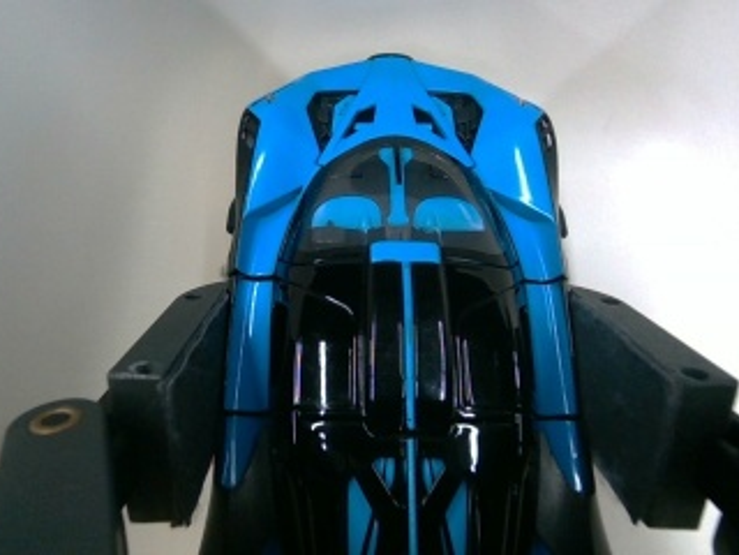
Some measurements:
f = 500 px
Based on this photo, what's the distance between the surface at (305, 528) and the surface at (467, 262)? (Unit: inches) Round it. around 2 inches
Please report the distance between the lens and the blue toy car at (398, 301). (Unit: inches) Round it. around 3 inches
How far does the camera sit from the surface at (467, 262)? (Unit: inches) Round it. around 3 inches
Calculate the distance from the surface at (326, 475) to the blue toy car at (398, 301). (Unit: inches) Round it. around 1 inch
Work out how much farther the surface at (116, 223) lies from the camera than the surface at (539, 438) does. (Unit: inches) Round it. around 4 inches
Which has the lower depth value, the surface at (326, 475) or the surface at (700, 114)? the surface at (326, 475)
